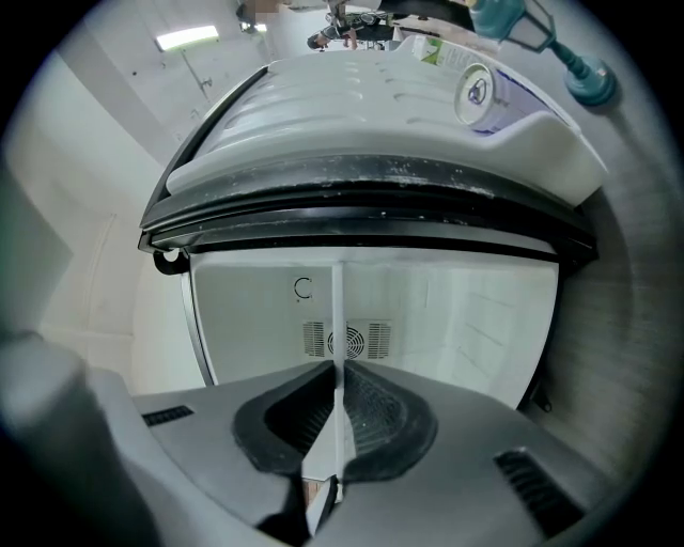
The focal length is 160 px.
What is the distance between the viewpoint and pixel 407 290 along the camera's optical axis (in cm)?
32.7

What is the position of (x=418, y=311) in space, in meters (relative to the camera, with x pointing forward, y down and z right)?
(0.329, 0.076, 0.166)

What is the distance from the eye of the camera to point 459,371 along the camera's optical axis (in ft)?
0.924

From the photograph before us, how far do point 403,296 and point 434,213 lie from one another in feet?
0.941

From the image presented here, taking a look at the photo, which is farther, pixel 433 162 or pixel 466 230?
pixel 466 230

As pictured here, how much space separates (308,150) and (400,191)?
0.167 ft

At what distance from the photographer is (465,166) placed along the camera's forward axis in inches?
2.42

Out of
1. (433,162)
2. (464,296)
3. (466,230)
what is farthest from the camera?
(464,296)

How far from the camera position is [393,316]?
0.335m

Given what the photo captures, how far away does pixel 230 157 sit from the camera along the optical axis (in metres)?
0.070

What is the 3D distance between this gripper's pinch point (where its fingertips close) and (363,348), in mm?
269

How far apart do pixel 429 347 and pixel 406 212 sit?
0.373m

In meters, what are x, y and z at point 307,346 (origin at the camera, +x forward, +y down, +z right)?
(0.344, 0.159, -0.079)

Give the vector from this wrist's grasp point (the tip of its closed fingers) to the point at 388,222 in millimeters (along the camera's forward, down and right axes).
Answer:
(-19, -83, 33)

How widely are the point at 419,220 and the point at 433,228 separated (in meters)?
0.028

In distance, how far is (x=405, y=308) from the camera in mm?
331

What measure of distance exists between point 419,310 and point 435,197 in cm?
31.4

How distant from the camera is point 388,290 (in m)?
0.331

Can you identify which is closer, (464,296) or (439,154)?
(439,154)

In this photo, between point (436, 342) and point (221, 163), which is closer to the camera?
point (221, 163)

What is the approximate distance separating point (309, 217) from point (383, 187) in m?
0.036

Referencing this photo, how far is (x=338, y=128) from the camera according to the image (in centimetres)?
6.4

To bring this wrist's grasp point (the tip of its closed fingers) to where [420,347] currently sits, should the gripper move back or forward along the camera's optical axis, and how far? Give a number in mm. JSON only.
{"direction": "forward", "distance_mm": 229}

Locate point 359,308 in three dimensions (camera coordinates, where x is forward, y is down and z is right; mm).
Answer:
(339, 68, 37)

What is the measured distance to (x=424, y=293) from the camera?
12.75 inches

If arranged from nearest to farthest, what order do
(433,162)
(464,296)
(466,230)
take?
(433,162)
(466,230)
(464,296)

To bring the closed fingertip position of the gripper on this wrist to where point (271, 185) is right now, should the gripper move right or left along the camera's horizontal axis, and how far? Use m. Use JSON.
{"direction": "left", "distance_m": 0.026}
